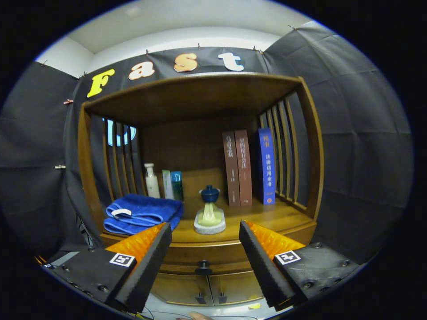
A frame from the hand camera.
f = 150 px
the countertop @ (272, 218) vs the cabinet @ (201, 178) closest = countertop
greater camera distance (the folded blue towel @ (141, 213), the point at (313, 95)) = point at (313, 95)
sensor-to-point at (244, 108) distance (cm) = 47.9
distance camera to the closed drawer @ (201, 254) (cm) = 23.5
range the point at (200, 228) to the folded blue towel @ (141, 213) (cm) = 14.2
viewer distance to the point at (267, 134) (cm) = 41.6
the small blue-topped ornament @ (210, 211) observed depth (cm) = 30.9
